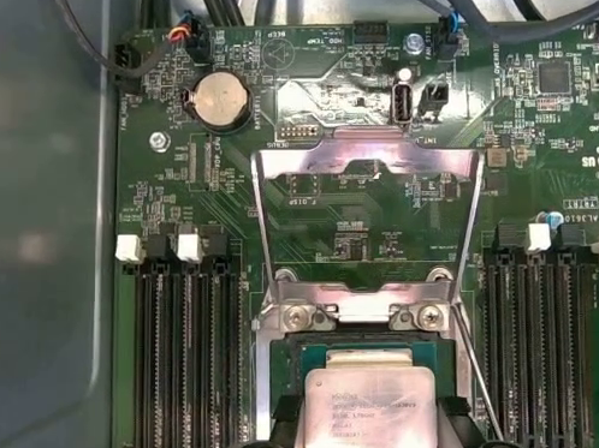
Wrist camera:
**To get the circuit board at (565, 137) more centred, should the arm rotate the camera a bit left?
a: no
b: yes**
a: no

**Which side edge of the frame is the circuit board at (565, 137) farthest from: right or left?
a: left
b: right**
a: left

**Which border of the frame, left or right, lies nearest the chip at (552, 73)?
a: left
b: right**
b: right

